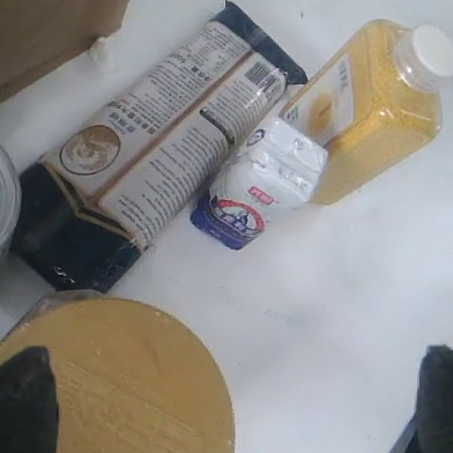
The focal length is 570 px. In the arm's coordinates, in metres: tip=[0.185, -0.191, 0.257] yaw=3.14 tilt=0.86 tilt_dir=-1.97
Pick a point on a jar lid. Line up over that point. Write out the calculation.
Jar lid: pixel (127, 411)
Going straight down, the gripper lands at: (127, 425)
Gap right in the image ≈ 0.000 m
Gap up in the image ≈ 0.004 m
Image right, in the arm's axes = (cos(yaw), sin(yaw)) = (cos(3.14), sin(3.14)) = (-1.000, 0.002)
Image up, in the arm's axes = (-sin(yaw), cos(yaw)) = (-0.002, -1.000)
Move = gap right × image right + gap up × image up = 0.000 × (-1.000, 0.002) + 0.004 × (-0.002, -1.000) = (0.000, -0.004) m
Goal = tip + move = (0.185, -0.191) + (0.000, -0.004) = (0.185, -0.195) m
Length of the move = √(0.000² + (-0.004)²) = 0.004 m
Lined up before the move (within 0.02 m)? 0.004 < 0.02, so yes
